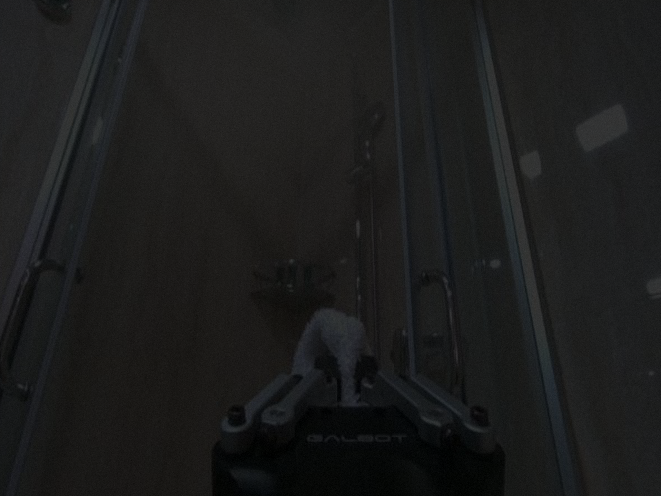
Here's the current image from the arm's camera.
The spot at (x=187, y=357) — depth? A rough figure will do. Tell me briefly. Close to 1123 millimeters.
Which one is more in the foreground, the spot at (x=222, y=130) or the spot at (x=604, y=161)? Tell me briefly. The spot at (x=604, y=161) is in front.
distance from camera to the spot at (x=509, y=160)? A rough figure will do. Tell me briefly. 945 millimeters from the camera.
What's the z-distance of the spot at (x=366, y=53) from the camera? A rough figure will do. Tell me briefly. Maybe 1576 millimeters.
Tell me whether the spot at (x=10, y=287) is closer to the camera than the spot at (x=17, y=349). no
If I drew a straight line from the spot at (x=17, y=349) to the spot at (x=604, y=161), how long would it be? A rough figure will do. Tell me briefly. It comes to 1145 millimeters.
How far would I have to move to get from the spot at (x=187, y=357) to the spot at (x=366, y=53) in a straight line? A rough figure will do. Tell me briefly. Close to 1168 millimeters.
